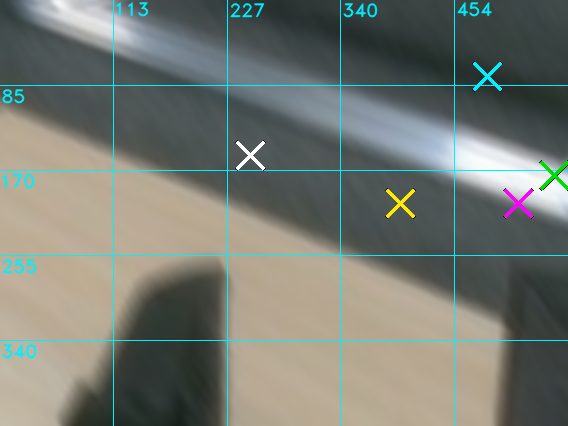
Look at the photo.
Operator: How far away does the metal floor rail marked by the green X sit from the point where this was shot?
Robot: ~116.9 centimeters
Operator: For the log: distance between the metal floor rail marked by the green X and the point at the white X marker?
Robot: ~41.6 centimeters
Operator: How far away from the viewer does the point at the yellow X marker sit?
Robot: ~116.5 centimeters
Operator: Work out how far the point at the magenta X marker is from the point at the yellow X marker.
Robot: ~15.8 centimeters
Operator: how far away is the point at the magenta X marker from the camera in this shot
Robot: ~115.3 centimeters
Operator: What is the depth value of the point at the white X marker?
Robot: ~120.9 centimeters
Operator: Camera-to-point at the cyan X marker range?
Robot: ~130.3 centimeters
